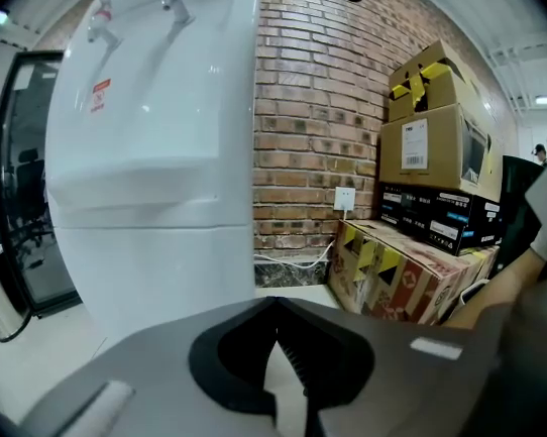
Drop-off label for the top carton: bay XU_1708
Distance, the spot at pixel 259,127 to the spot at pixel 260,141 in centimetres? approximately 4.9 cm
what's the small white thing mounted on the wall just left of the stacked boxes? a power outlet
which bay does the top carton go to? The top carton goes to bay XU_1708.
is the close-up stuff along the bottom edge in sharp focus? No, the gripper and nearby surfaces at the bottom look soft and blurry.
The brick wall at pixel 305,117 from the spot at pixel 348,167, distance in centimetres? approximately 23.9 cm
100 cm: is the spot at pixel 325,90 farther than that from the camera? no
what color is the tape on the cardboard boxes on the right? yellow and black
Quick one: depth of the brick wall at pixel 305,117 in centimetres? approximately 46.8 cm
